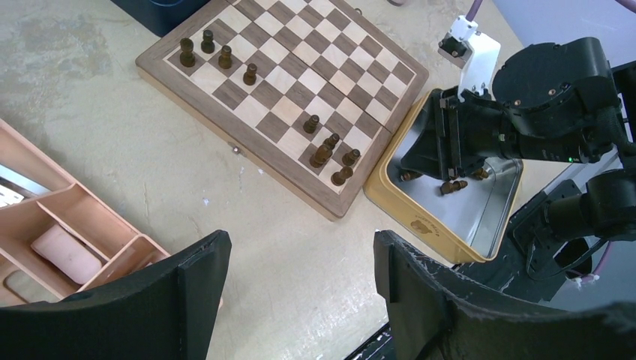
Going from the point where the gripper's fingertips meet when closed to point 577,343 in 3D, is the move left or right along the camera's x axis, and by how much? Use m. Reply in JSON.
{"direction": "right", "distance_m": 0.039}

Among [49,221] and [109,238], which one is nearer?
[49,221]

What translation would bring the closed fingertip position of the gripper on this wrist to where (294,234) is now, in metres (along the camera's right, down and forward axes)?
(-0.025, 0.035, 0.227)

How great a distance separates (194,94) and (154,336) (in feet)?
1.063

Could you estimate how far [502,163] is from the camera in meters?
0.488

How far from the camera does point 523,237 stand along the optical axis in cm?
48.4

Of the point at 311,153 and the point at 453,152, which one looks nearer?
the point at 453,152

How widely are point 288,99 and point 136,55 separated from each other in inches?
7.17

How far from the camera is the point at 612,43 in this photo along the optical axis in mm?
593

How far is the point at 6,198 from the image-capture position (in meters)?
0.251

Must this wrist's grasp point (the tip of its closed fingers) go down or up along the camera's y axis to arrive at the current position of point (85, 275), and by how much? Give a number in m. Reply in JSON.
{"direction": "down", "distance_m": 0.048}

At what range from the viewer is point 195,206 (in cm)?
34.6

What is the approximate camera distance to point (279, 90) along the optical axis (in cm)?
39.5

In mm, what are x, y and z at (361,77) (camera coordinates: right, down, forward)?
(54, -146, 447)

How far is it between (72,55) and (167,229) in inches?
8.61

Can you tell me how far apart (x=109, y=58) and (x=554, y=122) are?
0.445m

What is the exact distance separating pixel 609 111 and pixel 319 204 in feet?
0.882

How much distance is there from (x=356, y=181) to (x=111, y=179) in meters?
0.266

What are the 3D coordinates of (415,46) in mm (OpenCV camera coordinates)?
(156, -232, 543)

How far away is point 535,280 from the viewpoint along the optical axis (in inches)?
18.47

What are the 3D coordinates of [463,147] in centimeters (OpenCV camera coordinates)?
(15.3, -3.9, 34.9)

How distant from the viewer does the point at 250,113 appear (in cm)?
37.3

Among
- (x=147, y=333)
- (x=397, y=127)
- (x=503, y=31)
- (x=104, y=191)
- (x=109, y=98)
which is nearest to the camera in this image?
(x=147, y=333)

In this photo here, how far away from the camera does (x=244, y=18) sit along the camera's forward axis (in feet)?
1.338

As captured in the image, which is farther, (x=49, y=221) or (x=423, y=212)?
(x=423, y=212)

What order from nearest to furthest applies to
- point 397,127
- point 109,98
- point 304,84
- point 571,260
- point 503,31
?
point 109,98 < point 304,84 < point 397,127 < point 571,260 < point 503,31

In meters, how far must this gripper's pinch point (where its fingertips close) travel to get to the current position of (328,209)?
0.225
